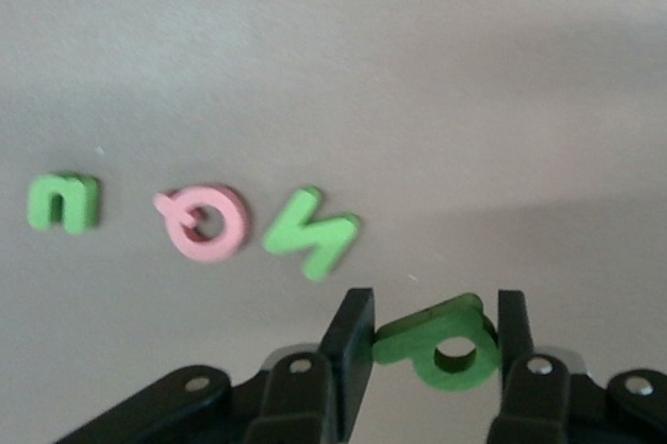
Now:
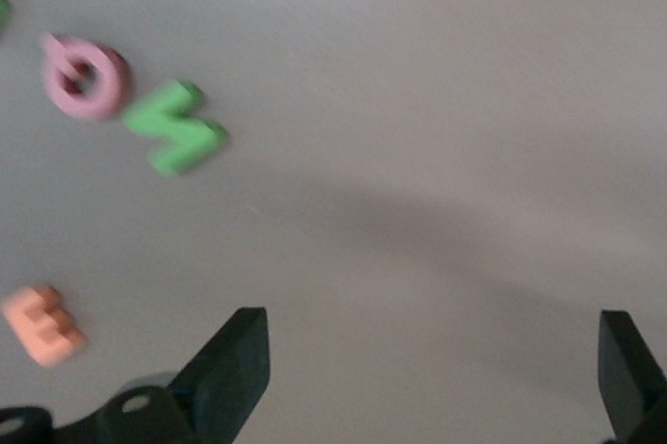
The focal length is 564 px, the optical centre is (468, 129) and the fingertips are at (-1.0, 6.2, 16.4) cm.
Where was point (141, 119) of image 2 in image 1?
[278, 238]
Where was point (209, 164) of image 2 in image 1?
[356, 253]
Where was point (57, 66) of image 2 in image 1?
[176, 220]
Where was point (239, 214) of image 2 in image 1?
[402, 286]
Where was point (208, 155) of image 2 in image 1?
[351, 245]
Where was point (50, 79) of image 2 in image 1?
[173, 234]
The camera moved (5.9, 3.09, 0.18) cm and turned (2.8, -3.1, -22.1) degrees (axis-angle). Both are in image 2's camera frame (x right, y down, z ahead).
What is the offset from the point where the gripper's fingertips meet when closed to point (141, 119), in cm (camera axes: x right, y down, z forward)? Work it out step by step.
Match in image 1: (278, 238)
Lens distortion: small
With the camera's turn undone = (278, 238) rotated by (-2.8, 3.1, 22.1) degrees = (278, 191)
Shift in x = 278 − 141 = 137 px
Pixels from centre = 278 − 468 = -190 px
Depth = (focal length × move right − pixels from centre × move ahead) / shift = (564 × 5.9 − (-190) × 0.18) / 137 = (3327.6 − (-34.2)) / 137 = 3361.8 / 137 = 24.5 cm
Right of the camera ≈ -14.4 cm
Down from the camera ≈ -0.4 cm
From the fingertips = (right, down, depth) − fingertips = (-14.4, -0.4, 24.5) − (-1.0, 6.2, 16.4) = (-13.4, -6.6, 8.1) cm
Is that point where the fingertips would close? no
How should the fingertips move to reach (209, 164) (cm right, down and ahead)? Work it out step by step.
Match in image 1: (356, 253)
Lens distortion: small
With the camera's turn undone = (356, 253) rotated by (-2.8, 3.1, 22.1) degrees = (342, 234)
Shift in x = 342 − 209 = 133 px
Pixels from centre = 342 − 468 = -126 px
Depth = (focal length × move right − pixels from centre × move ahead) / shift = (564 × 5.9 − (-126) × 0.18) / 133 = (3327.6 − (-22.68)) / 133 = 3350.28 / 133 = 25.2 cm
Right of the camera = (x − centre x) × depth / focal length = (209 − 468) × 25.2 / 564 = -11.6 cm
Down from the camera = (y − centre y) × depth / focal length = (164 − 129) × 25.2 / 564 = 1.6 cm
From the fingertips = (right, down, depth) − fingertips = (-11.6, 1.6, 25.2) − (-1.0, 6.2, 16.4) = (-10.6, -4.6, 8.8) cm
Is that point where the fingertips would close? no
